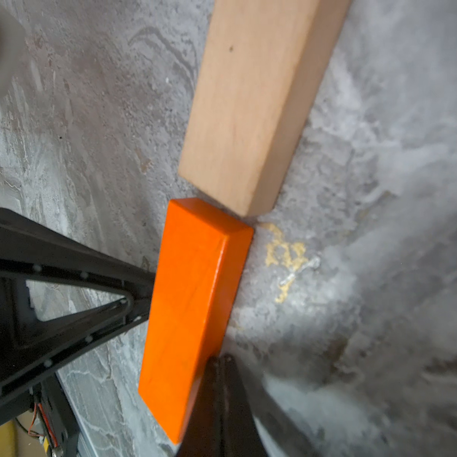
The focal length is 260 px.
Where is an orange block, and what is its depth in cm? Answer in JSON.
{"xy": [205, 243], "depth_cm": 7.5}
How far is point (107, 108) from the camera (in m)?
0.134
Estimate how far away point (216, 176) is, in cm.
7.1
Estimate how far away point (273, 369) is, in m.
0.083
